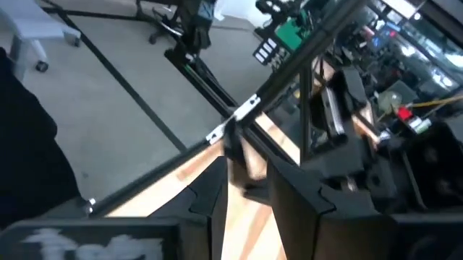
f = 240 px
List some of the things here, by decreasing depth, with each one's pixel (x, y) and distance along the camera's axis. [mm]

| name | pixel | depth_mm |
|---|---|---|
| red object | [403, 113] | 3334 |
| green board | [288, 32] | 1610 |
| white rolling chair | [30, 24] | 539 |
| black metal frame | [322, 37] | 444 |

